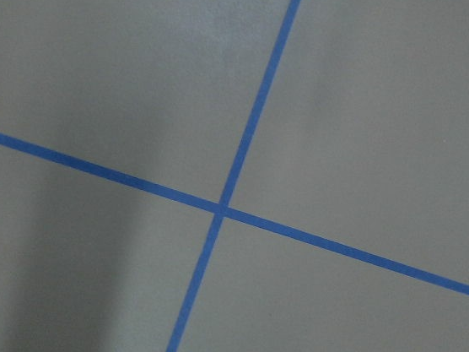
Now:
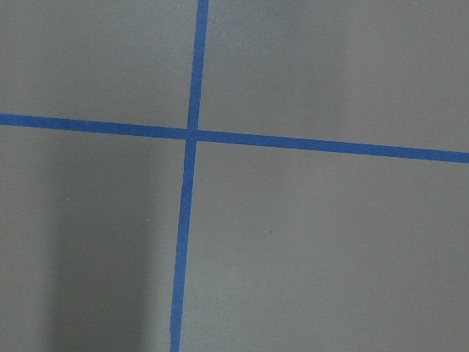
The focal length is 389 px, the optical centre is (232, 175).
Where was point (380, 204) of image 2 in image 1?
[372, 311]
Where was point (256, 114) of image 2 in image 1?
[284, 205]
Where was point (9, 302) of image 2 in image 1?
[8, 332]
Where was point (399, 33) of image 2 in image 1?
[423, 163]
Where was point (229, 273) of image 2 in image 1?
[223, 346]
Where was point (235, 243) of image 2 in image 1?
[236, 319]
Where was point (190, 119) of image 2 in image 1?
[223, 196]
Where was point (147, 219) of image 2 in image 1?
[160, 280]
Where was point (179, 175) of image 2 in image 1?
[200, 245]
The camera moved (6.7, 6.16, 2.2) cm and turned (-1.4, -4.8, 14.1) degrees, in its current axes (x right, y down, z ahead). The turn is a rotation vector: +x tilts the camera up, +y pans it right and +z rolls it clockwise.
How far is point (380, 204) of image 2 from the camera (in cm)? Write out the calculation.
Match in image 1: (372, 311)
Lens distortion: small
Without the rotation = (372, 311) rotated by (1.4, 4.8, -14.1) degrees = (438, 262)
Parallax in x = 438 - 380 = 58 px
Pixels from centre = 438 - 232 = 206 px
Depth = (focal length · move right - pixels from centre · move ahead) / parallax = (389 · 6.7 - 206 · 2.2) / 58 = (2606.3 - 453.2) / 58 = 2153.1 / 58 = 37.1 cm
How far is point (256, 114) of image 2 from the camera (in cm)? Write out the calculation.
Match in image 1: (284, 205)
Lens distortion: small
Without the rotation = (284, 205) rotated by (1.4, 4.8, -14.1) degrees = (322, 178)
Parallax in x = 322 - 256 = 66 px
Pixels from centre = 322 - 232 = 90 px
Depth = (focal length · move right - pixels from centre · move ahead) / parallax = (389 · 6.7 - 90 · 2.2) / 66 = (2606.3 - 198) / 66 = 2408.3 / 66 = 36.5 cm
